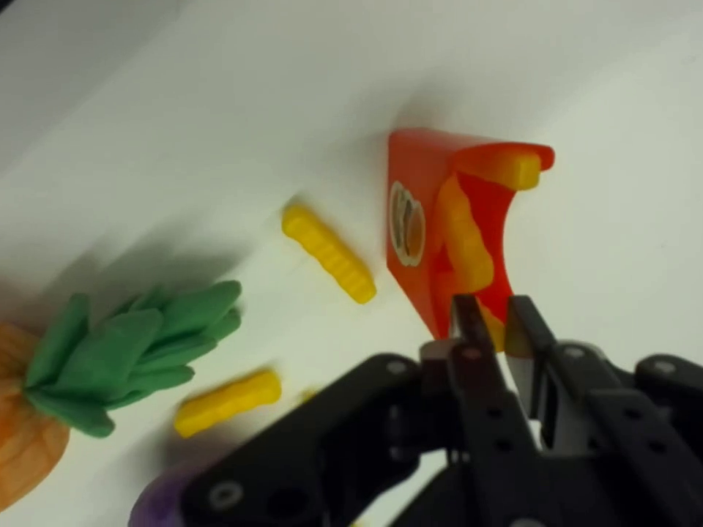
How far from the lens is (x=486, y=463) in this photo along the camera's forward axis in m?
0.083

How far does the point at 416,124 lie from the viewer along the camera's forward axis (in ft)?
0.723

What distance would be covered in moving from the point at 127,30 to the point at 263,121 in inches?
2.22

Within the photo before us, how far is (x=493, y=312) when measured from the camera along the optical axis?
16.8 centimetres

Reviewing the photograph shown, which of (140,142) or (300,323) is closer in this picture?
(140,142)

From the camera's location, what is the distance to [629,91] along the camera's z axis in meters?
0.219

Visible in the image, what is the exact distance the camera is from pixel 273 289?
24.7cm

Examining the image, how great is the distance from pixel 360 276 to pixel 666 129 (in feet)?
0.488

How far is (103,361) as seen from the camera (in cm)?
20.1

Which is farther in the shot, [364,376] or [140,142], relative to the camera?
[140,142]

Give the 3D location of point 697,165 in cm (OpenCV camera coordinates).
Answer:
(15.7, -4.5, 23.4)

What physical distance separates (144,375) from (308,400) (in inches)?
4.98

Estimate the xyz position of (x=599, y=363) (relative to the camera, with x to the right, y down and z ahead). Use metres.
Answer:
(0.057, 0.023, 0.121)

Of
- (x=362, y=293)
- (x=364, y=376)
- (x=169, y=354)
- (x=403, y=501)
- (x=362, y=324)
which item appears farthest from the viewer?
(x=403, y=501)

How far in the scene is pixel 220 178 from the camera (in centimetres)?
22.5

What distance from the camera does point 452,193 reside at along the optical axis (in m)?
0.160

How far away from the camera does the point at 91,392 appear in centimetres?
20.4

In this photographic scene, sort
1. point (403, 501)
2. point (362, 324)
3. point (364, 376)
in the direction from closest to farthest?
point (364, 376) → point (362, 324) → point (403, 501)

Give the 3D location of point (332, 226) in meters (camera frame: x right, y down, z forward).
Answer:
(-0.008, -0.016, 0.236)

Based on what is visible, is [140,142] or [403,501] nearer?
[140,142]

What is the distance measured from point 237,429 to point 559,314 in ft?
0.567

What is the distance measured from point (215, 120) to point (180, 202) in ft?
0.124

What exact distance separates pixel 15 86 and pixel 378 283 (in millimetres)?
161
